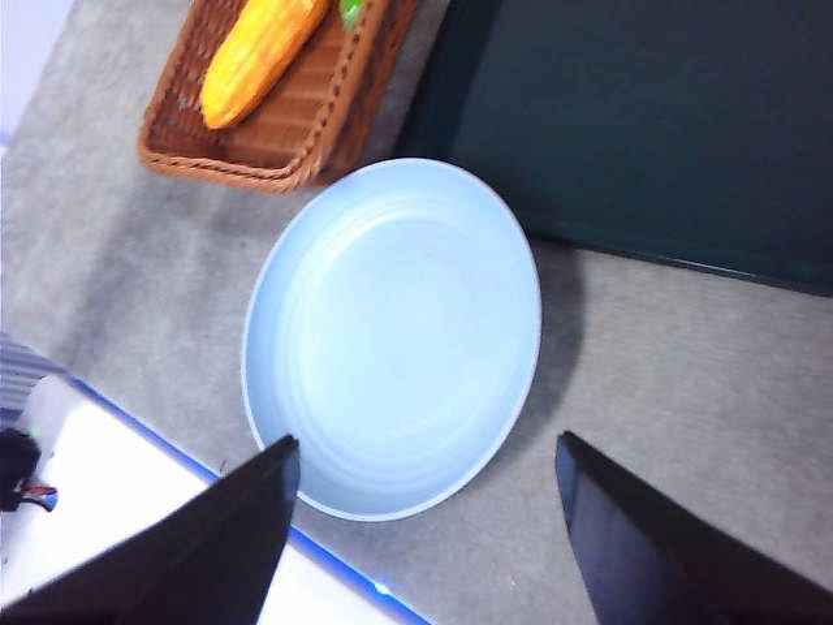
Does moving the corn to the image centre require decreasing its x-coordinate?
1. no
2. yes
1

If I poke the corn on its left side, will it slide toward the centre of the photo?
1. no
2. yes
2

